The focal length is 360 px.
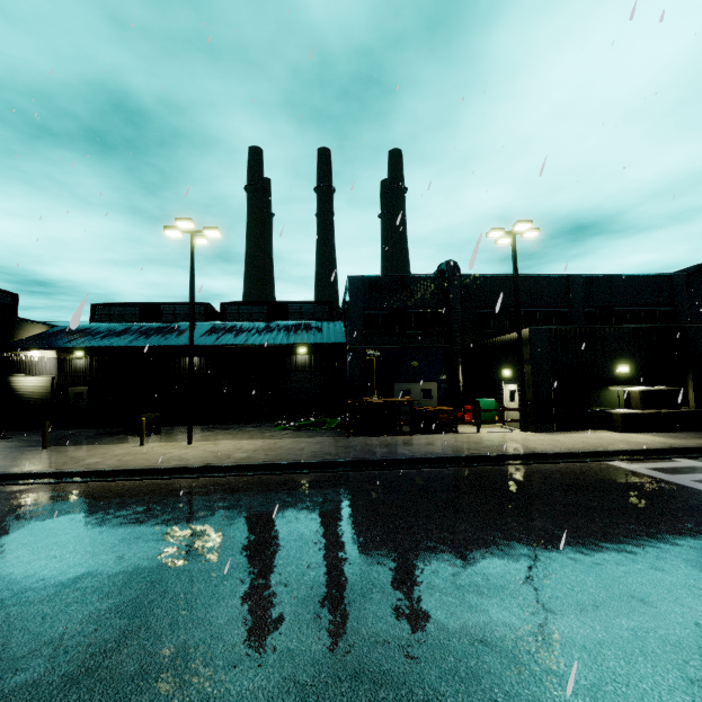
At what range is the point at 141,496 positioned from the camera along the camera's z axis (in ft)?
30.8

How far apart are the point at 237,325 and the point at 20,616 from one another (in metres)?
27.7

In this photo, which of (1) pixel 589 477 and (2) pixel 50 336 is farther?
(2) pixel 50 336

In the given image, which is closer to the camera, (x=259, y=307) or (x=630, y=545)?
(x=630, y=545)

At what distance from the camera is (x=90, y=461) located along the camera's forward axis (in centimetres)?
1275

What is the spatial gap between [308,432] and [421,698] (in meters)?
17.3

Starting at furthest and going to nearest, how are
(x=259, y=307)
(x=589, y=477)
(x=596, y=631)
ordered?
1. (x=259, y=307)
2. (x=589, y=477)
3. (x=596, y=631)

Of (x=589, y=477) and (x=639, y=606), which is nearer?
(x=639, y=606)

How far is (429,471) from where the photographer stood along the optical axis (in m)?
11.3

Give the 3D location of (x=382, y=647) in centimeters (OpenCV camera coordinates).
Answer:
(34, 318, 386)

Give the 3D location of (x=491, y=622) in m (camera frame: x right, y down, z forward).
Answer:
(1.65, 3.19, 4.22)

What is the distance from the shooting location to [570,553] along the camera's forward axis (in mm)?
5829

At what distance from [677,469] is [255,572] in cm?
1253

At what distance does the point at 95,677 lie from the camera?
353 centimetres

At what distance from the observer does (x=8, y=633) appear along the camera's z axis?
4.20 meters

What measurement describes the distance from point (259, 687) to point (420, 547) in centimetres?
348

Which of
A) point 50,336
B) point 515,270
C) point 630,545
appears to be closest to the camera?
point 630,545

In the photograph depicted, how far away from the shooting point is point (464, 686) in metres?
3.34

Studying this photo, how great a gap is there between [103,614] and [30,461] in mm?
12004

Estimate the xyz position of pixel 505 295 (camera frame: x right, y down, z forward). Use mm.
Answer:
(11075, -3933, 25958)

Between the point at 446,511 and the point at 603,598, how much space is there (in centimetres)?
344

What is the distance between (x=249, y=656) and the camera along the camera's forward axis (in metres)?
3.77

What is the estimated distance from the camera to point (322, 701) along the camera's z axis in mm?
3221
